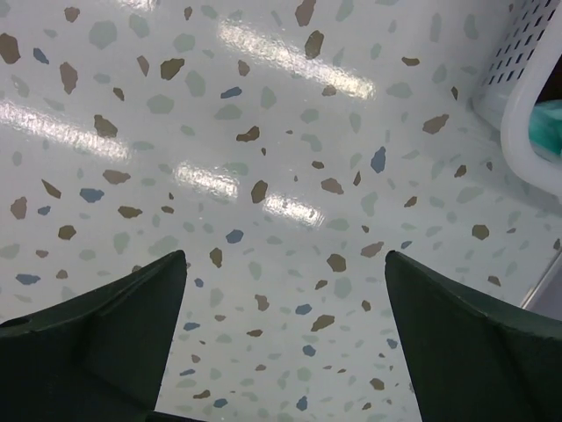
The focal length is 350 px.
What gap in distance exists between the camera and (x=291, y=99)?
265 millimetres

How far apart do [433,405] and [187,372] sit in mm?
308

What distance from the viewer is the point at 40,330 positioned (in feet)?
0.213

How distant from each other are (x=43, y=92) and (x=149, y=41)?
8.8cm

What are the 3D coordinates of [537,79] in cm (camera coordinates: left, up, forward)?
(-12.4, 6.8, 16.9)

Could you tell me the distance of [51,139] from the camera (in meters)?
0.262

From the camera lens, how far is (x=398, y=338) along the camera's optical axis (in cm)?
35.8

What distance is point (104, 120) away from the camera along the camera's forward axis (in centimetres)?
26.0

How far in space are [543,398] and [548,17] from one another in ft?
0.713

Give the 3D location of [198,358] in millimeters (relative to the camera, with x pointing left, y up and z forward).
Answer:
(91, -143, 346)

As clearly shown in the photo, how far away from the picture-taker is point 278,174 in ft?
0.937

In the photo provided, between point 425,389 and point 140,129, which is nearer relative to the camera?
point 425,389

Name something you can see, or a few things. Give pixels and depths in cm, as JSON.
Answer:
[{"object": "basket", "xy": [523, 132], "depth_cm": 17.8}]

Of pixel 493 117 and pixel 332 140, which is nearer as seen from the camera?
pixel 493 117

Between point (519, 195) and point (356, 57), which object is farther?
point (519, 195)

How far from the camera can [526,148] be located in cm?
18.2

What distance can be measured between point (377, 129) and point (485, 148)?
9.7 cm

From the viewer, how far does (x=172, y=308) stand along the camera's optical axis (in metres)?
0.131
